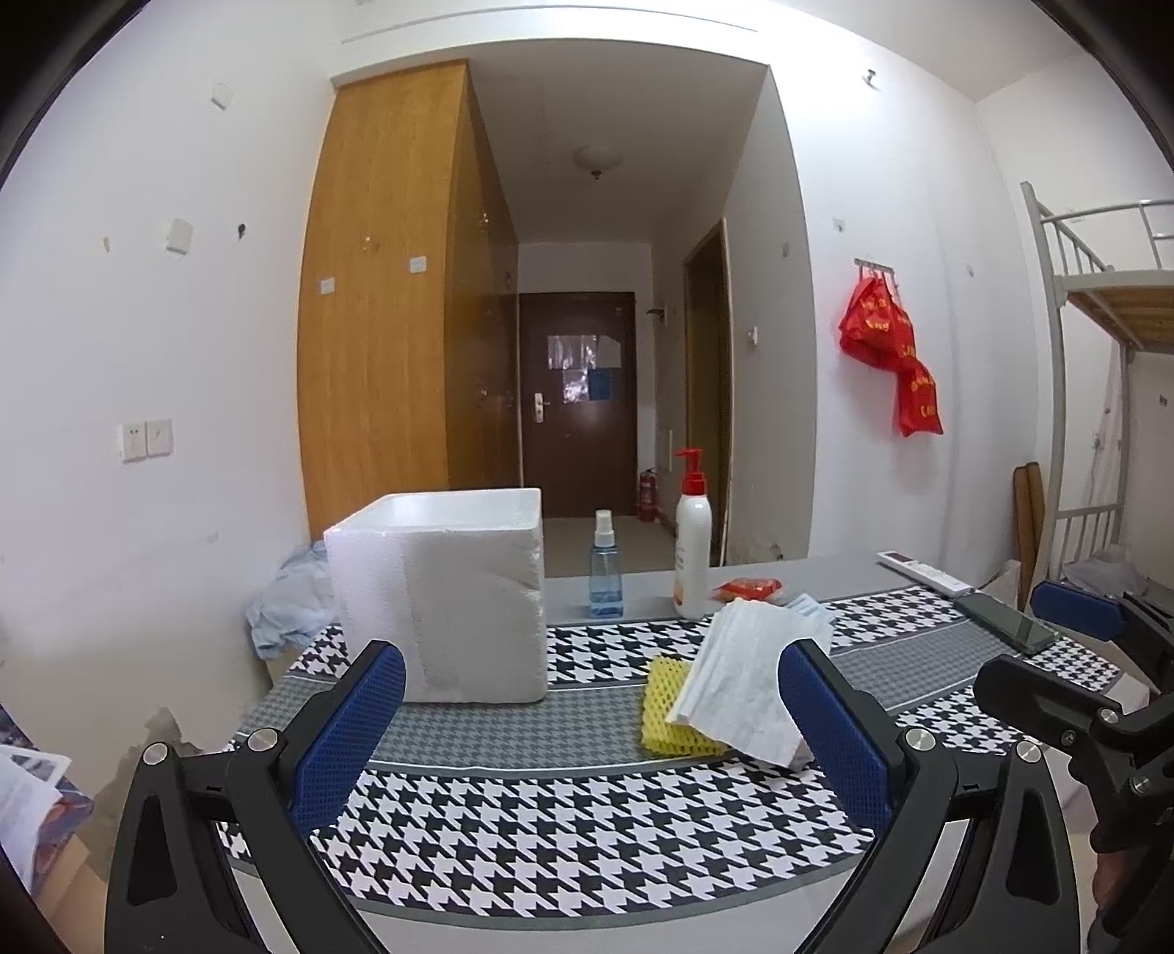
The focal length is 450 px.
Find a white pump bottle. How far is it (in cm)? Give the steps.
Position in the image: (692, 540)
Edge pixels: (692, 618), (693, 448)
Apparent size = sqrt((693 - 692)^2 + (618 - 448)^2) = 170 px
Physical size ≈ 19.9 cm
Distance from the camera = focal length * physical size / apparent size = 450 * 19.9 / 170 = 52.7 cm
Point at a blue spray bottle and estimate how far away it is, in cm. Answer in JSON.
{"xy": [606, 566], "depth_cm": 52.9}
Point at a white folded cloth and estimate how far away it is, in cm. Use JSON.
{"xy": [742, 679], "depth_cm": 30.3}
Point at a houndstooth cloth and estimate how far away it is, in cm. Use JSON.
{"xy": [588, 830], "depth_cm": 23.2}
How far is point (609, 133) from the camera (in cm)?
183.7
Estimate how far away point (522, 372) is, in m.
3.832
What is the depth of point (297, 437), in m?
1.392
